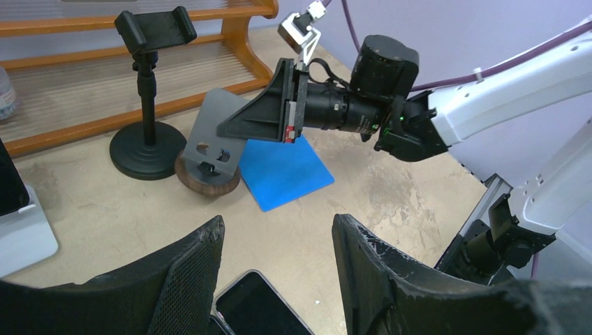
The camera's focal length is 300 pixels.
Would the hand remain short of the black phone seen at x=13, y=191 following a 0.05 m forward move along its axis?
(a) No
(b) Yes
(b)
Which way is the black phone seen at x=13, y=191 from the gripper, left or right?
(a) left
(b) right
(a)
